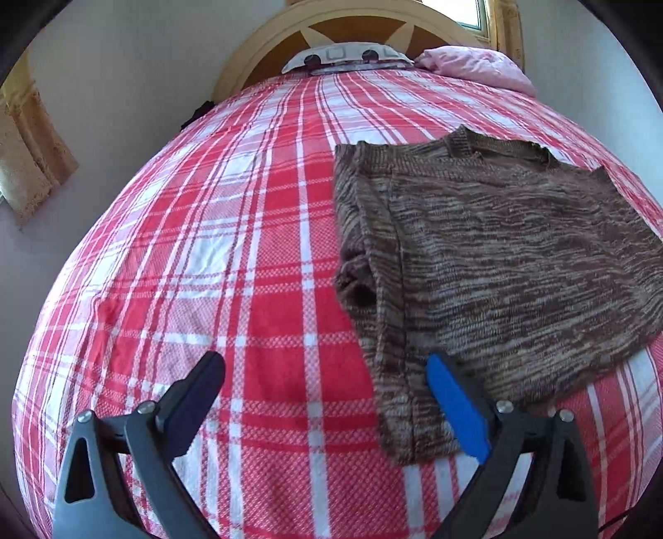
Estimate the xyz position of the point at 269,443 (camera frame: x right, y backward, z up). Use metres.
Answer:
(-0.026, -0.102, -0.077)

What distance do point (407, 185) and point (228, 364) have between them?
0.18m

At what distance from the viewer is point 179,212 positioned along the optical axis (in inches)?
9.94

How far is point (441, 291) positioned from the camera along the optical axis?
0.409 feet

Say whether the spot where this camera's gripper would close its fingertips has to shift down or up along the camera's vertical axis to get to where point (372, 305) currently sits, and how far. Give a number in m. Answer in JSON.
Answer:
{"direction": "up", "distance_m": 0.023}

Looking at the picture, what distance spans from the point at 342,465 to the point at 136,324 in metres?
0.18

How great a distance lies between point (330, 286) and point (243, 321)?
58mm

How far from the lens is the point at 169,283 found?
182mm

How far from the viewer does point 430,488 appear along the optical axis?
0.08 metres

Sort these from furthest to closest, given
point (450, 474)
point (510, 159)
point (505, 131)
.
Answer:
point (505, 131) → point (510, 159) → point (450, 474)

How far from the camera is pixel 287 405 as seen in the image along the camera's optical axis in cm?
11.5

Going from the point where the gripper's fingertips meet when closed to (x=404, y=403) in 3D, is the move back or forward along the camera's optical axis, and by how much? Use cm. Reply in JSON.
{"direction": "back", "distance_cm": 2.8}

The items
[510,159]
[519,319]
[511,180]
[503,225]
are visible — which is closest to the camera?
[519,319]

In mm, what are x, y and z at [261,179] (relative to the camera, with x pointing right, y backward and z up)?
(-69, -261, 115)

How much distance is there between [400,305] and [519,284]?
0.257 ft

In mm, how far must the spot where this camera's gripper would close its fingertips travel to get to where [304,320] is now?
22

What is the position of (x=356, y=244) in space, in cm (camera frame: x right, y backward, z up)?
(2.0, -14.7, 2.2)

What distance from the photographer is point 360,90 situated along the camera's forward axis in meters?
0.54

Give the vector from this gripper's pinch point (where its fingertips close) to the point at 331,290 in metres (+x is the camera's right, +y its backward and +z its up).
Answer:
(0.005, -0.025, 0.030)

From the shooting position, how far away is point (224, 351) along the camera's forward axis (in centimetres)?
13.9

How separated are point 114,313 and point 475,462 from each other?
0.912 ft

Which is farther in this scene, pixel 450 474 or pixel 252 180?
pixel 252 180

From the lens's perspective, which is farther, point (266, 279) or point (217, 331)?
point (266, 279)

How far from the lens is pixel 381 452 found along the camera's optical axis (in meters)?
0.09

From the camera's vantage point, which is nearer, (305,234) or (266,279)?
(266,279)

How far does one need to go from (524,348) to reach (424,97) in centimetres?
61.1

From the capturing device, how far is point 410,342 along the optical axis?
4.58 inches
